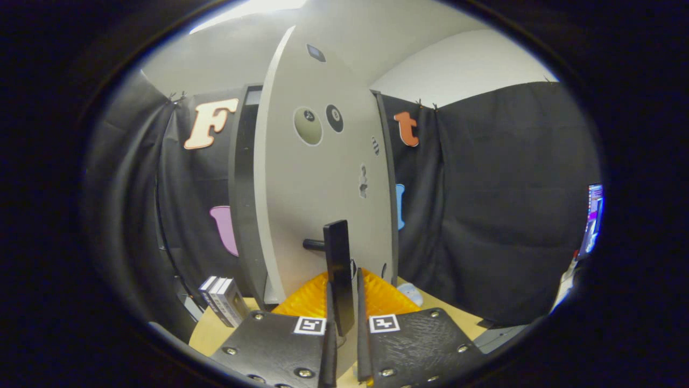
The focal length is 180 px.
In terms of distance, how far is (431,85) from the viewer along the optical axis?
1204 millimetres

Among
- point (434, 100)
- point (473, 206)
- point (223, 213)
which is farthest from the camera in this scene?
point (434, 100)

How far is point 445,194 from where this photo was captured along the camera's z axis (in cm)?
116.9

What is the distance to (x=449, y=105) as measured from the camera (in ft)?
3.319

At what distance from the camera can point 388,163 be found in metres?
0.440

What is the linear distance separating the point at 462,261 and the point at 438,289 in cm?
41.6

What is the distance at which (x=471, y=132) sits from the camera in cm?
89.7

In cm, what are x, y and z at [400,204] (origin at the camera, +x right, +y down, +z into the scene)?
(31.9, 2.4, 106.2)

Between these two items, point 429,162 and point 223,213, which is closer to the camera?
point 223,213

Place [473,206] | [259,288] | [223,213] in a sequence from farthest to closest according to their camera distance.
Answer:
[473,206] → [223,213] → [259,288]

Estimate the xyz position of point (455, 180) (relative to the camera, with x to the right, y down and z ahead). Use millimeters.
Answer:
(754, -165, 1085)

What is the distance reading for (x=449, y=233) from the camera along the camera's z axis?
1.136 metres

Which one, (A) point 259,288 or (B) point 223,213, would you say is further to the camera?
(B) point 223,213

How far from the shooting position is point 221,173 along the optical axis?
0.656 metres

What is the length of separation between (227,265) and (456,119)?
1755mm

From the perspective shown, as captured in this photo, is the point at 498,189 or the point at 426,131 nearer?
the point at 498,189

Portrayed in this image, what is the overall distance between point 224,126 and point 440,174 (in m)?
1.409

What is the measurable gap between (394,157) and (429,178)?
321mm

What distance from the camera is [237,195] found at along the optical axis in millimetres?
311

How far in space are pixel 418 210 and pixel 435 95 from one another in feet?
4.052

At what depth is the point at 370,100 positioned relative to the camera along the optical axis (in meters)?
0.380

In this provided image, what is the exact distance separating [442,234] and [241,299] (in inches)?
53.55

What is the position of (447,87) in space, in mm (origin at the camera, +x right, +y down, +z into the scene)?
(865, -1138, 1043)
